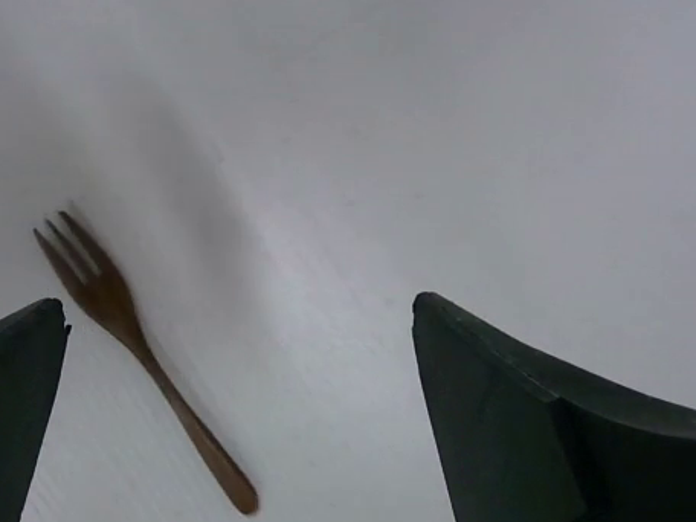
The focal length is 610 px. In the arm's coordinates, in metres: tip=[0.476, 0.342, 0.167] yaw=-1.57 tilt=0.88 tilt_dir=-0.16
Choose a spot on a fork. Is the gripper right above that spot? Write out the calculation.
Fork: pixel (92, 280)
Spot straight below the gripper: (197, 270)
Gap right in the image ~ -0.048 m
Gap up in the image ~ -0.004 m
Image right, in the arm's axes = (cos(yaw), sin(yaw)) = (cos(-1.57), sin(-1.57)) = (0.001, -1.000)
Image up, in the arm's axes = (-sin(yaw), cos(yaw)) = (1.000, 0.001)
Move = gap right * image right + gap up * image up = -0.048 * (0.001, -1.000) + (-0.004) * (1.000, 0.001) = (-0.004, 0.048) m
Target = tip + move = (0.476, 0.342) + (-0.004, 0.048) = (0.472, 0.390) m
Distance to move = sqrt((-0.004)**2 + 0.048**2) = 0.048 m
Lined up (within 0.02 m)? 0.048 >= 0.02, so no
